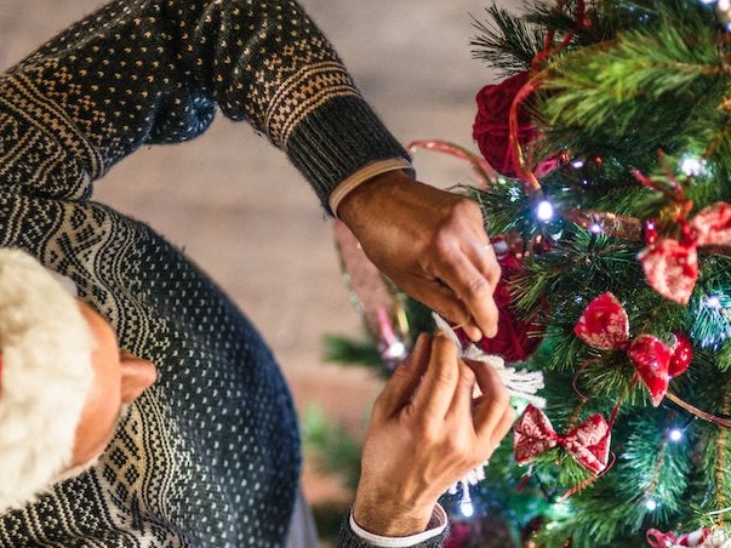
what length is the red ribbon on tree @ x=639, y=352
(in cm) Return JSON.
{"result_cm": 8.7}

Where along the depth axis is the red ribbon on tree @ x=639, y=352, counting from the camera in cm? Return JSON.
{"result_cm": 109.2}

